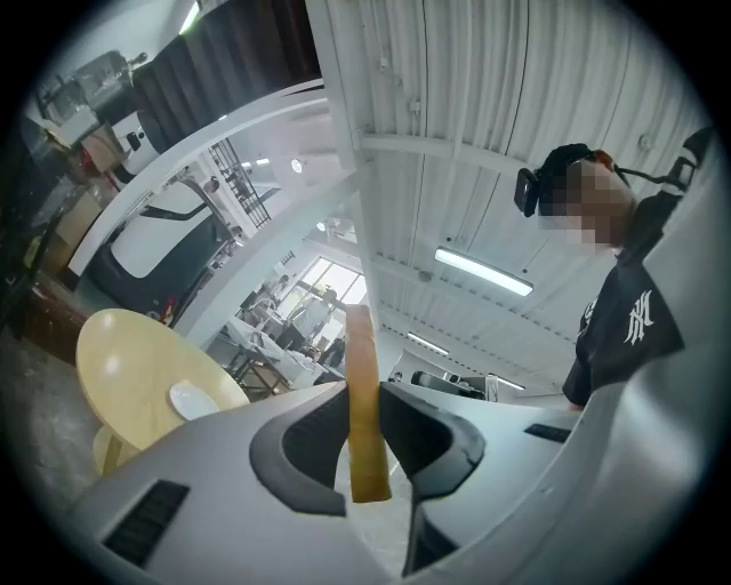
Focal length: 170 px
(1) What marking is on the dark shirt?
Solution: A white monogram of overlapping letters
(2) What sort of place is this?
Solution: An indoor workshop-like space
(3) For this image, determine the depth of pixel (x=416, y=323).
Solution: 4.11 m
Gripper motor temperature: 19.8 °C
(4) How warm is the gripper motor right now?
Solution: The gripper motor is at 19.8 °C.
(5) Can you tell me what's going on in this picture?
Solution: A gripper holds a long yellow-orange object between its black fingers in a workshop-like room, with a person in a dark shirt and headgear at the right and a round wooden table at the left.
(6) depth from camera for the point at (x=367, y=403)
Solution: 0.09 m
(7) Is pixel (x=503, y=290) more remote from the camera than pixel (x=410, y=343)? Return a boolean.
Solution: false
